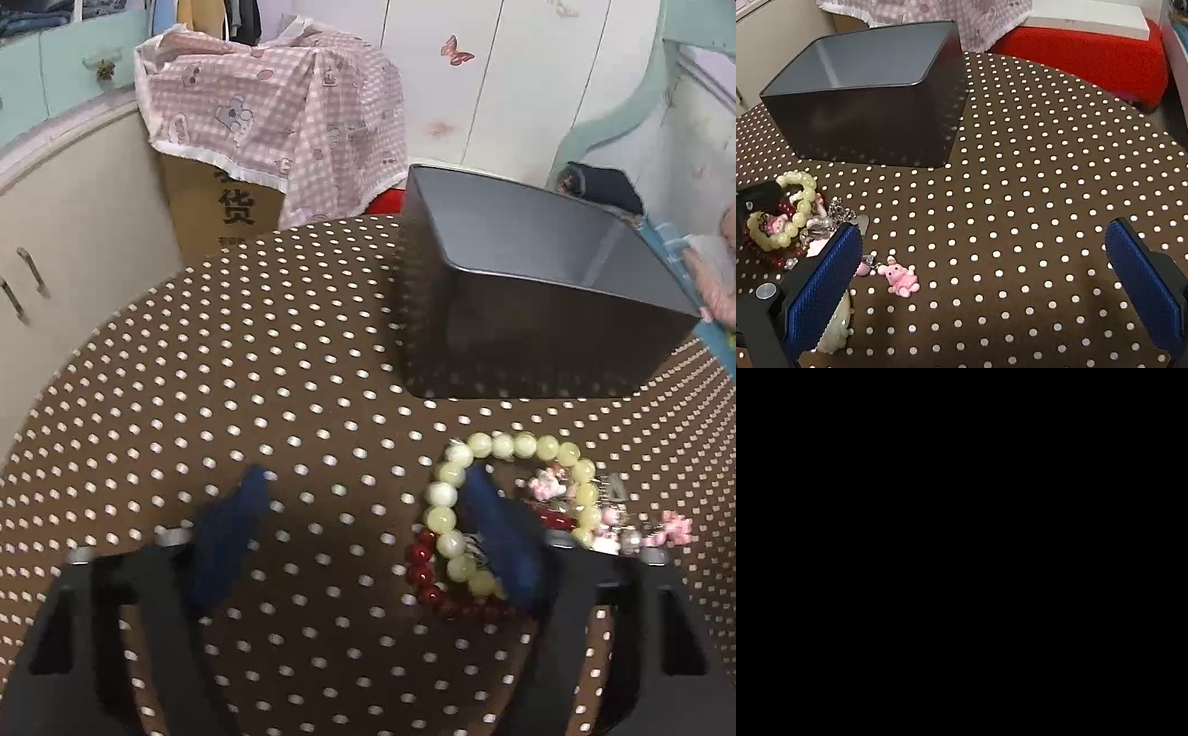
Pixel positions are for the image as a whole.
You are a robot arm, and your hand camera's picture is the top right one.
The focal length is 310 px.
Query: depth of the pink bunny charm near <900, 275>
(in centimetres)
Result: 16.1 centimetres
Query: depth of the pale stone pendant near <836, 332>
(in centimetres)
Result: 13.9 centimetres
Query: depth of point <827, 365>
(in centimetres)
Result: 13.5 centimetres
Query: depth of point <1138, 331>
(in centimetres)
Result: 12.2 centimetres
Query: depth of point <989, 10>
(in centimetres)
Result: 98.4 centimetres
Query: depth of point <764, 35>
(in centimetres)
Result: 71.5 centimetres
